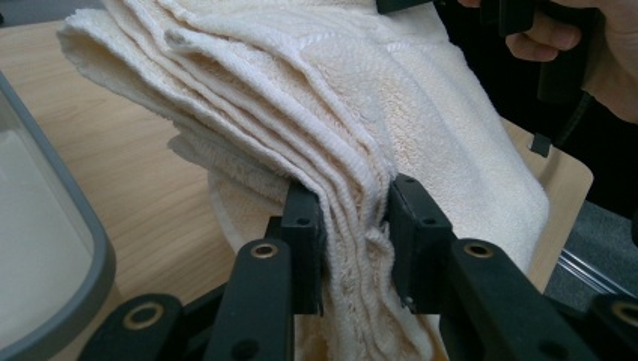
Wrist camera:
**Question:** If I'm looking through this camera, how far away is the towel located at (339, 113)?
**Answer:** 8.9 centimeters or so.

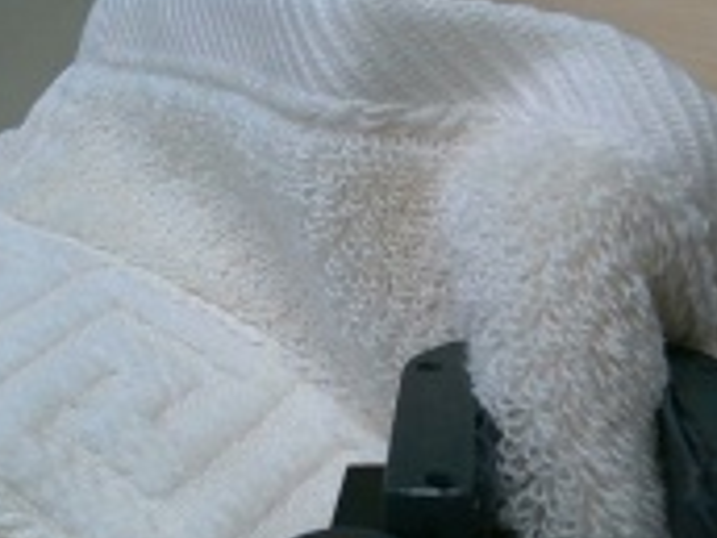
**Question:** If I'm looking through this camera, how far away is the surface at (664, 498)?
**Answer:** 8.3 centimeters or so.

